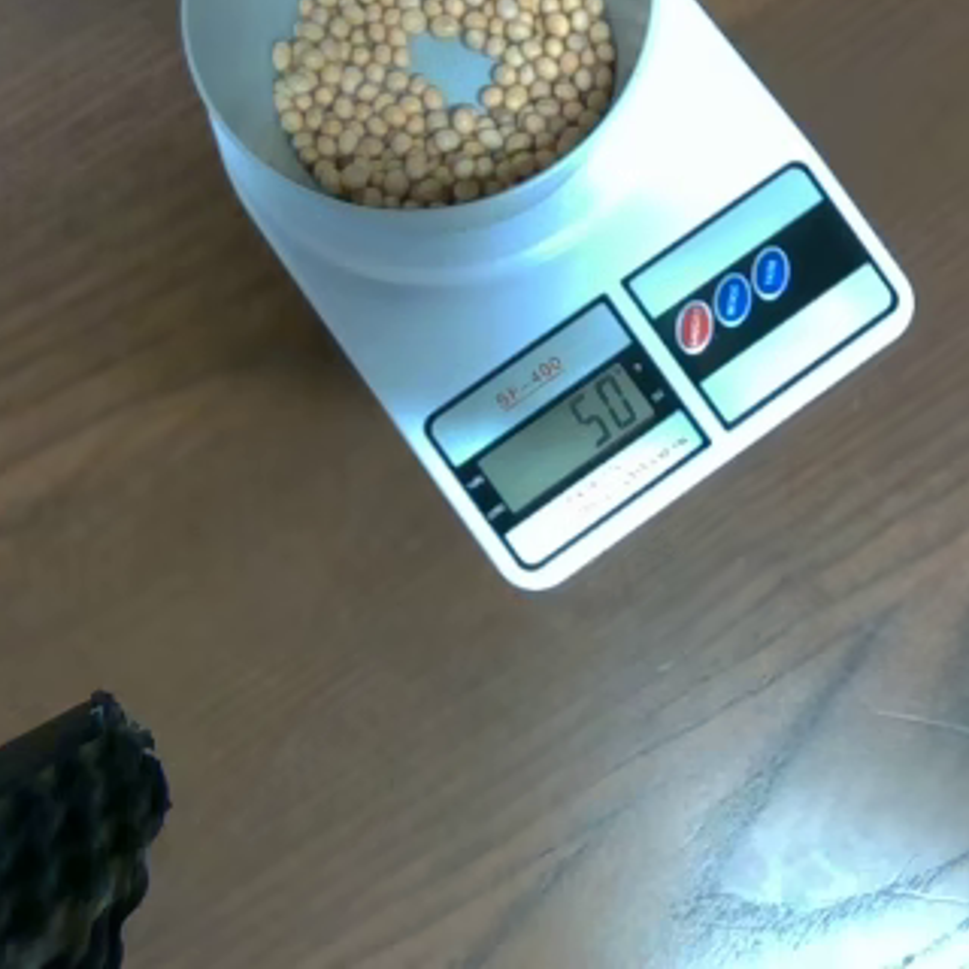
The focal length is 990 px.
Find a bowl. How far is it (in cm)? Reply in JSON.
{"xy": [413, 177], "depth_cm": 26.7}
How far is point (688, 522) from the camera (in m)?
0.307
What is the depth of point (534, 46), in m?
0.279
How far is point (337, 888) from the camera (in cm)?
29.2
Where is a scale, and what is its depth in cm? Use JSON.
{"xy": [785, 377], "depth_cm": 29.9}
